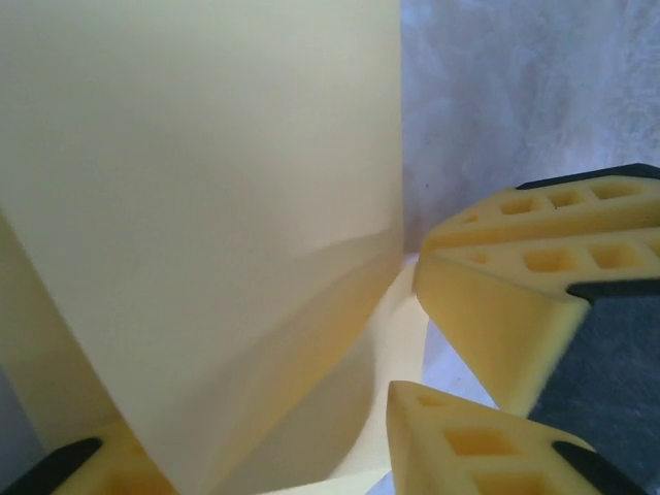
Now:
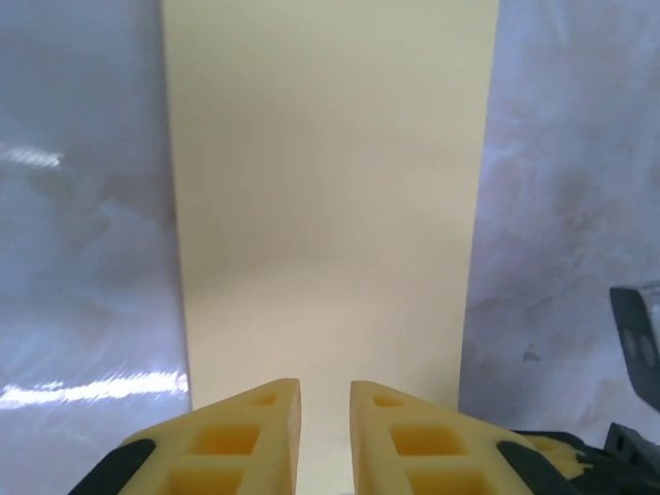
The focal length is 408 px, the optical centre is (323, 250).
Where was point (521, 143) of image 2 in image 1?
[540, 46]
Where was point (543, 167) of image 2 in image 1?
[551, 76]
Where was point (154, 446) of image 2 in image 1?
on the gripper
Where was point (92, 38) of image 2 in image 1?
out of view
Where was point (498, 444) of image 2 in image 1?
on the gripper
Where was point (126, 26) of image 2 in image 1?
out of view
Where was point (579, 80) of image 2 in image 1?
out of view
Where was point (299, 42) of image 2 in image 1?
out of view
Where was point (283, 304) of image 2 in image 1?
[353, 223]
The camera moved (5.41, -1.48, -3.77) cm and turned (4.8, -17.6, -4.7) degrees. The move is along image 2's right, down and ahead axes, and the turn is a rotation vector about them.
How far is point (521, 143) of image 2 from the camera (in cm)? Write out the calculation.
In image 1: (540, 46)
Lens distortion: small
Corrected for the turn = (540, 46) rotated by (-4.8, 17.6, 4.7) degrees = (745, 69)
Disparity in x = 745 - 521 = 224 px
Pixels from centre = 745 - 323 = 422 px
Depth = (focal length * move right - pixels from centre * move ahead) / disparity = (408 * 5.41 - 422 * (-3.77)) / 224 = (2207.28 - (-1590.94)) / 224 = 3798.22 / 224 = 17.0 cm
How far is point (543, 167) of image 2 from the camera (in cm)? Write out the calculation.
In image 1: (551, 76)
Lens distortion: small
Corrected for the turn = (551, 76) rotated by (-4.8, 17.6, 4.7) degrees = (761, 103)
Disparity in x = 761 - 543 = 218 px
Pixels from centre = 761 - 323 = 438 px
Depth = (focal length * move right - pixels from centre * move ahead) / disparity = (408 * 5.41 - 438 * (-3.77)) / 218 = (2207.28 - (-1651.26)) / 218 = 3858.54 / 218 = 17.7 cm
